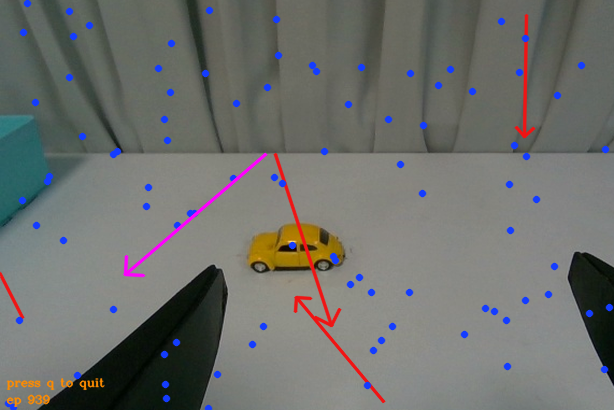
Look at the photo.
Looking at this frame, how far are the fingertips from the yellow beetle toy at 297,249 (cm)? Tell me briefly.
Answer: Around 33.8 cm, I'd say.
